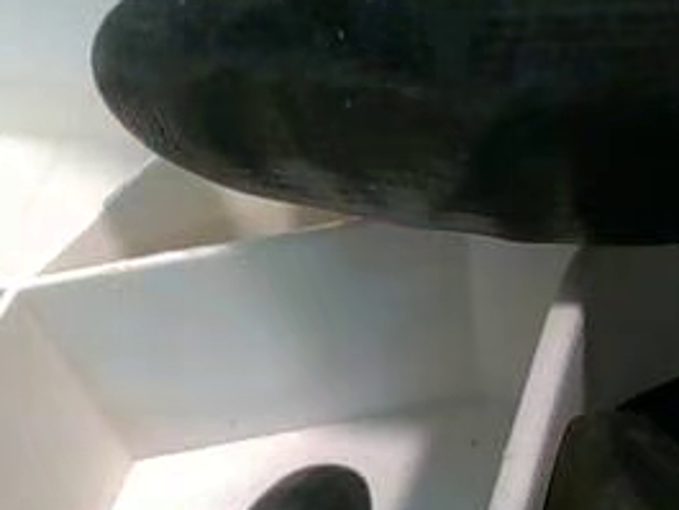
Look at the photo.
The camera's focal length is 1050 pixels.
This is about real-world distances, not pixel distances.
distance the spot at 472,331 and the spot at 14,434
46 mm
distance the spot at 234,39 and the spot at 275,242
18 mm
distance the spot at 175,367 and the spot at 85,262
15 mm
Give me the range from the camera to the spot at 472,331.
99 mm
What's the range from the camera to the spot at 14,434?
102 mm
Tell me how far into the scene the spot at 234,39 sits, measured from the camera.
86 mm
